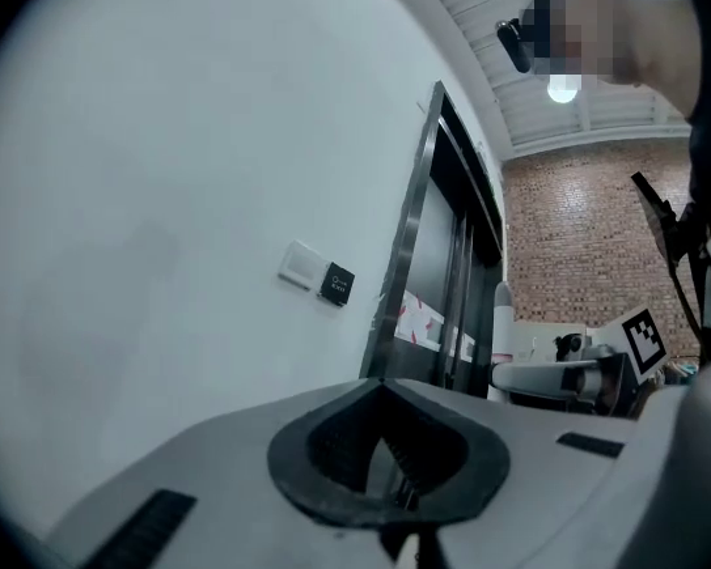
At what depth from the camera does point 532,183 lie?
2.688 m

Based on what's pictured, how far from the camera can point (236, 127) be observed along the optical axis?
1.101ft

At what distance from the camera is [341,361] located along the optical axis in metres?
0.508

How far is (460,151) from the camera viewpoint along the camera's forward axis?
3.925ft

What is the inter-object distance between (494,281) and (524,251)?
3.608 feet

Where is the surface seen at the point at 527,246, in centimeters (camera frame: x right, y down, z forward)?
(273.9, -63.6, 248.3)

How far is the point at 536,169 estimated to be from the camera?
2.698 m

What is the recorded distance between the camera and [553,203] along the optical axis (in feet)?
7.511

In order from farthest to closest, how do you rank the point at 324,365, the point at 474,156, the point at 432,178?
the point at 474,156 > the point at 432,178 > the point at 324,365

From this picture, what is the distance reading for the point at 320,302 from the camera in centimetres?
48.1

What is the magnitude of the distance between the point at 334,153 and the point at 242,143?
0.830 feet

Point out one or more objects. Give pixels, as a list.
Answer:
- brick wall [588, 245]

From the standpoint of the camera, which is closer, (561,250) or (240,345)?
(240,345)

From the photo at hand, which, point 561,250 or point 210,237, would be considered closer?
point 210,237

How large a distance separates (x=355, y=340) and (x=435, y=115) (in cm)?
133.2

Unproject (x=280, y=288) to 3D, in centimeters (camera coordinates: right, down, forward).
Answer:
(-16.0, 0.8, 41.7)

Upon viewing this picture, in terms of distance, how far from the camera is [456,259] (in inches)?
57.87

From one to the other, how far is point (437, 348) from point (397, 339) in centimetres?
50.9
